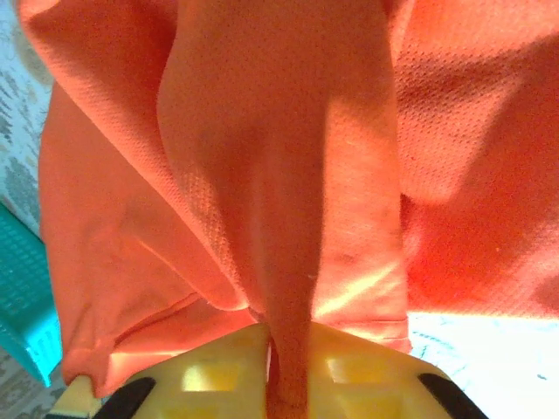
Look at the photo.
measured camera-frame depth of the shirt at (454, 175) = 11.5 cm.
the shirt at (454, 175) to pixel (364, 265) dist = 4.5 cm.
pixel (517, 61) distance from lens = 9.6 cm.
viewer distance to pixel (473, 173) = 11.3 cm.
